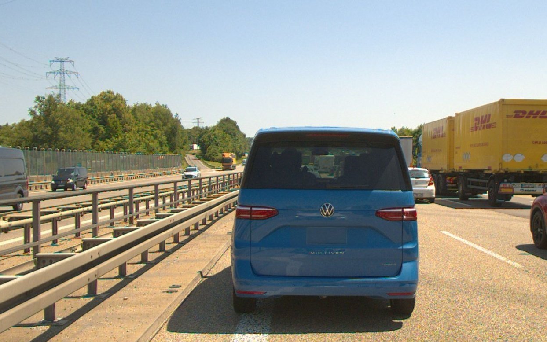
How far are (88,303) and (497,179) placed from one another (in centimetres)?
2297

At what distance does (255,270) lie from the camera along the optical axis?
6757 millimetres

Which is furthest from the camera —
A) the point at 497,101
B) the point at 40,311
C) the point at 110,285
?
the point at 497,101

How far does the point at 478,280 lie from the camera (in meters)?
9.43

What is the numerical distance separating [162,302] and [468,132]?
26.4m

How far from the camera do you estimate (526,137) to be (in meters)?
27.0

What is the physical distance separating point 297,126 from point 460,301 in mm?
2663

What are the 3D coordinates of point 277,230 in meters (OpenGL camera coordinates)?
(0.04, -0.53, -6.72)

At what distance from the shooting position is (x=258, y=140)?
22.6 feet

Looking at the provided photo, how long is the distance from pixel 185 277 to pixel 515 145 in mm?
20783

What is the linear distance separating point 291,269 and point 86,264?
1.84m

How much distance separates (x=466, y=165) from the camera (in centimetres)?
3221

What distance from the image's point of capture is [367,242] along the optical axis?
670 cm

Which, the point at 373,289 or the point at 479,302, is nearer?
the point at 373,289

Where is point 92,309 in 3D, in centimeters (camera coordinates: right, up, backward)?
(-177, -129, -713)

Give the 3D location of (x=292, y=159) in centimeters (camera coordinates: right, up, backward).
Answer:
(22, 12, -803)

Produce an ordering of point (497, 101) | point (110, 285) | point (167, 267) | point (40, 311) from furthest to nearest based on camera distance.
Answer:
point (497, 101)
point (167, 267)
point (110, 285)
point (40, 311)

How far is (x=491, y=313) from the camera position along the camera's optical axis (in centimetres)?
738

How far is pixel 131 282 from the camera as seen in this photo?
8.86 meters

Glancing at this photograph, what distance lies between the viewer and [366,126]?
7350 millimetres

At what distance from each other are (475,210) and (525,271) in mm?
15491

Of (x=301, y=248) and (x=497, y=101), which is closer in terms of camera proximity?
(x=301, y=248)

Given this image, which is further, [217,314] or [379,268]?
[217,314]
